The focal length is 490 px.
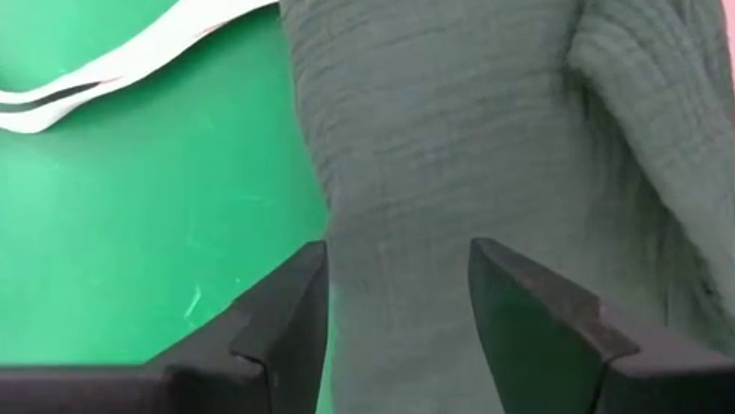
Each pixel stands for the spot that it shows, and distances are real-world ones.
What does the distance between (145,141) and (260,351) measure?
0.228 meters

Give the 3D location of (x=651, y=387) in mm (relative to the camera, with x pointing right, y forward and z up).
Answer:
(30, 53, -19)

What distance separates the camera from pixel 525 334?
81 millimetres

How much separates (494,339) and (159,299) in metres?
0.215

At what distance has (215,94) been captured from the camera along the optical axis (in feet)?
0.832

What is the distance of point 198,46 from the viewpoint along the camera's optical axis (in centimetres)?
25.2

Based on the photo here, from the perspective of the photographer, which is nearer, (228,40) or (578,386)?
(578,386)

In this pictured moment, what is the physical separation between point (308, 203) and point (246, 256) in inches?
1.70

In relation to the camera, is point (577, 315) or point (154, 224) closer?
point (577, 315)

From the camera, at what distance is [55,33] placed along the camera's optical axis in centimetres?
25.2

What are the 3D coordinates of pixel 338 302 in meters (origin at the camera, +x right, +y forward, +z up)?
(-0.012, 0.205, -0.040)

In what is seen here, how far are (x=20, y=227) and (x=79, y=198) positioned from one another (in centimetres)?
3.7

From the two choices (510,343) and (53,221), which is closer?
(510,343)

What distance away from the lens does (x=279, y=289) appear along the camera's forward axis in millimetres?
79

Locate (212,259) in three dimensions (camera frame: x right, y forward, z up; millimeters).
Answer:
(-83, 258, -27)

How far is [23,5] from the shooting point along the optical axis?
0.825 ft

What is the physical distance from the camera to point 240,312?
0.071 meters

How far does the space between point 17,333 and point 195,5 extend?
0.202m

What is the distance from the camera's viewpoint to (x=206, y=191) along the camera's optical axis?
25.6 centimetres

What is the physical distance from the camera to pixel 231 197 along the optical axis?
0.256m

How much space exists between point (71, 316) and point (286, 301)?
24.3 cm
